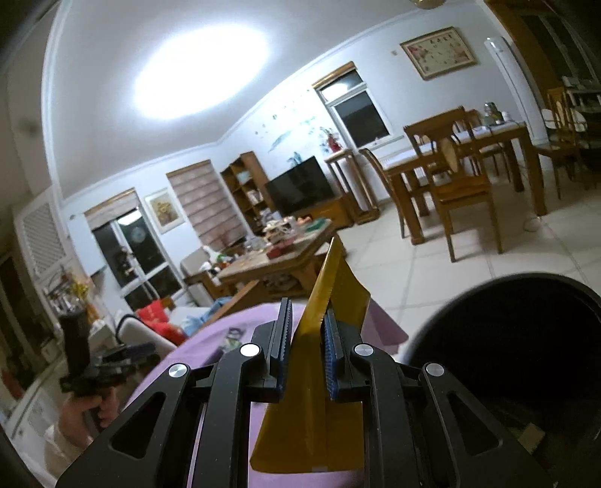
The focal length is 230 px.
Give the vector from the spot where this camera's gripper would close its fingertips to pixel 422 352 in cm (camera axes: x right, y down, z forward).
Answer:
(15.6, 9.5, 12.4)

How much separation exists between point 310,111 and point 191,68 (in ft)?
6.886

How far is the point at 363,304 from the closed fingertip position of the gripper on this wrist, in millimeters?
53

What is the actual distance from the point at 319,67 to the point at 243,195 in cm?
295.0

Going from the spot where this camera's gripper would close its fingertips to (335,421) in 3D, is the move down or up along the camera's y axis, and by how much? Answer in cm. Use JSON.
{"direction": "down", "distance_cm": 5.0}

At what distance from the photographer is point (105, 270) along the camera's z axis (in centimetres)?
264.5

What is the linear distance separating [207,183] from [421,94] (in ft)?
13.737

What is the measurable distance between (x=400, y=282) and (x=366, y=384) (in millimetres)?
1741

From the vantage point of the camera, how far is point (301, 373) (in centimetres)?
9.5

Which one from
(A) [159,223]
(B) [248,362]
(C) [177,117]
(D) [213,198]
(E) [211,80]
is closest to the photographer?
(B) [248,362]

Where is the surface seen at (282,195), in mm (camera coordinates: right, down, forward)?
(-342, -1008, 4076)

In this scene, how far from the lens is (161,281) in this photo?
336.3 centimetres

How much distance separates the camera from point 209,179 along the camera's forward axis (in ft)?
14.334

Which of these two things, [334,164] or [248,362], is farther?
[334,164]

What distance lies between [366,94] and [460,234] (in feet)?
8.466

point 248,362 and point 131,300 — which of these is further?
point 131,300

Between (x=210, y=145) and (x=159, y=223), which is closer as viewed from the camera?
(x=159, y=223)

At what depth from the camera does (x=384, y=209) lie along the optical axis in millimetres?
3418

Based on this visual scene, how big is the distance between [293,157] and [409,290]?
10.840 feet

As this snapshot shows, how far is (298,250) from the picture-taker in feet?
6.857

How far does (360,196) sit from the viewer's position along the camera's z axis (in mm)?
3500

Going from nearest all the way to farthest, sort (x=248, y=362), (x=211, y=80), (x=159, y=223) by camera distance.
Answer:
(x=248, y=362), (x=211, y=80), (x=159, y=223)

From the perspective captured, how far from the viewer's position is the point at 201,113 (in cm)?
306.9

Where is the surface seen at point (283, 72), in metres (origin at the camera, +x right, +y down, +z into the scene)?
(-0.300, -2.921, 2.962)

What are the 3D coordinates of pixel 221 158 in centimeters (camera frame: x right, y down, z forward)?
(-178.8, -208.5, 470.3)

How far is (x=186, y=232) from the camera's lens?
3.838 metres

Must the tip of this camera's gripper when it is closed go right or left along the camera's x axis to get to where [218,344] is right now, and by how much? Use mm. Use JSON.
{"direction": "left", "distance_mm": 204}
